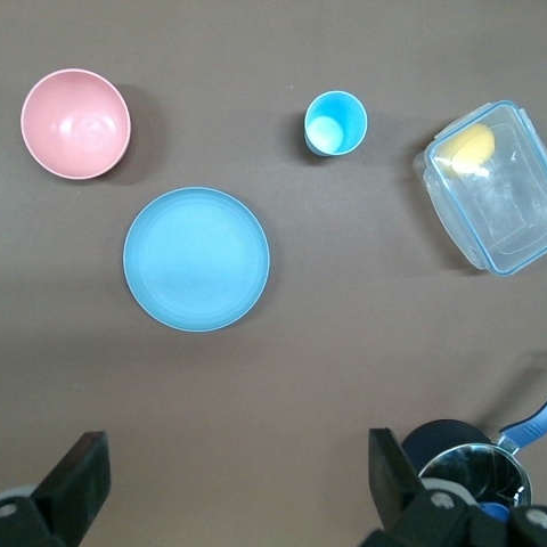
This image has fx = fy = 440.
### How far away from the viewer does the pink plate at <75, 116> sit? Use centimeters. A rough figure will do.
Looks like 58cm.

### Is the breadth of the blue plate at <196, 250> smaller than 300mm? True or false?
True

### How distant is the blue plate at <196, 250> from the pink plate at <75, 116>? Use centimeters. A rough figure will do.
24cm or so.

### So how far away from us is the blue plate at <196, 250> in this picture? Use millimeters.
Around 626mm.

